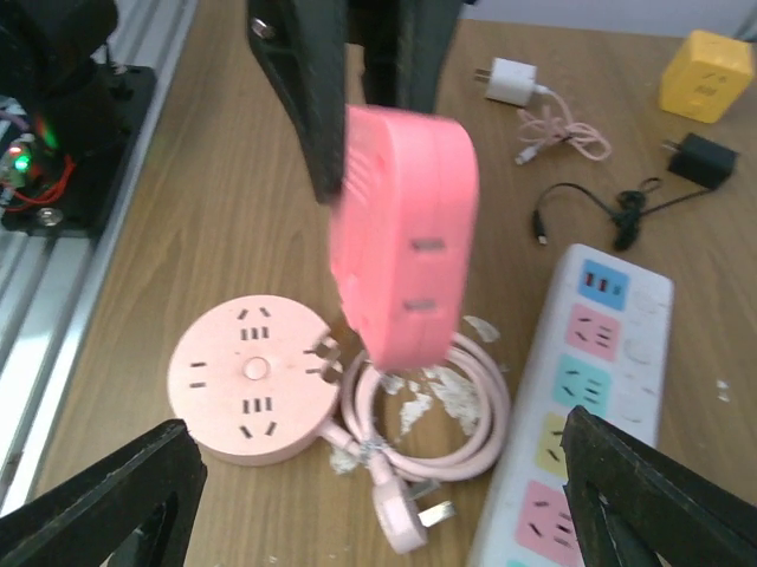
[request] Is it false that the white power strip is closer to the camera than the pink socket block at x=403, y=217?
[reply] yes
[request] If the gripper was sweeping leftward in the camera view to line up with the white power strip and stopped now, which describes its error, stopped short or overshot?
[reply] overshot
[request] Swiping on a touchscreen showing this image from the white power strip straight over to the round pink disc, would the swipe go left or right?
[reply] left
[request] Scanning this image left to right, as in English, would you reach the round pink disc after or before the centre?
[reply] before
